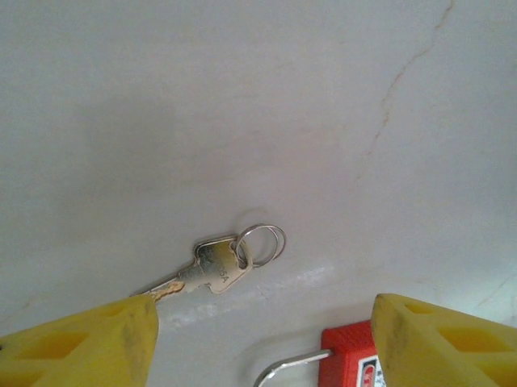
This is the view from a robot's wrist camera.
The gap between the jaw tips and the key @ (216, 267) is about 44 mm.
